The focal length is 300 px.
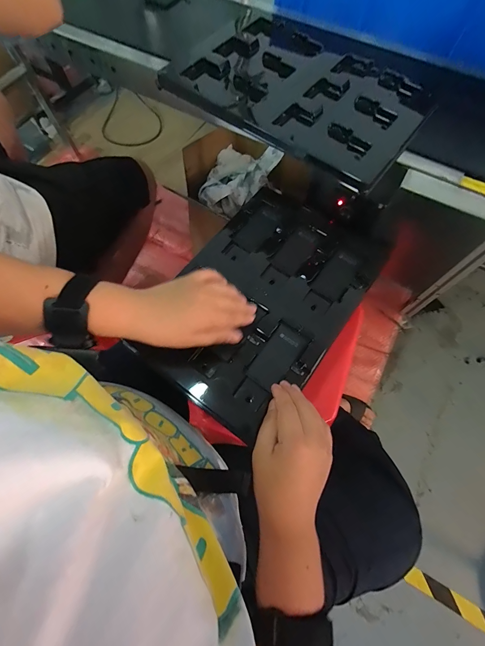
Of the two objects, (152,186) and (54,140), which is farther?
(54,140)

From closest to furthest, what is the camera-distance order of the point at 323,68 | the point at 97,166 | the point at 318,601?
the point at 318,601
the point at 323,68
the point at 97,166

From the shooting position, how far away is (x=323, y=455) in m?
0.272

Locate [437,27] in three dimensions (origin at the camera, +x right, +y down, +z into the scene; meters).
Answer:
(0.350, -0.530, 0.536)

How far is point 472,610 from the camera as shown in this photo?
2.587 ft

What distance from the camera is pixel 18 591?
125 mm

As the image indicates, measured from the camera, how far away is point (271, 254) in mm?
445

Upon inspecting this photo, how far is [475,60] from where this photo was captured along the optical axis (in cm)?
53.0

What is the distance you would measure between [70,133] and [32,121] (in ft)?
0.545

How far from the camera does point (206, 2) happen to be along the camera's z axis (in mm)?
518

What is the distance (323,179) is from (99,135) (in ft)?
5.248

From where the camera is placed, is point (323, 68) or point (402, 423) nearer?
point (323, 68)

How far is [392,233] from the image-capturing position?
432 mm

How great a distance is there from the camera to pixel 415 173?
366 millimetres

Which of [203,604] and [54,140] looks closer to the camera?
[203,604]

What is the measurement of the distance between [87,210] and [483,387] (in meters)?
1.311

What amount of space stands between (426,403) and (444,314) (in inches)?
14.09

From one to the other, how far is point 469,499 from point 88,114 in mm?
2275

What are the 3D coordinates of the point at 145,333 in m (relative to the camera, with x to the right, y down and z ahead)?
(-0.099, 0.011, 0.305)

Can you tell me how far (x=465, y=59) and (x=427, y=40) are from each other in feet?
0.257

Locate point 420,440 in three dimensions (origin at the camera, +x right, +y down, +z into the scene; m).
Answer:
(0.583, 0.387, 0.974)

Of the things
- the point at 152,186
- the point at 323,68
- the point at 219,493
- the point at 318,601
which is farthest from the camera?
the point at 152,186

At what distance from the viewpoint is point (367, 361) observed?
3.422 ft
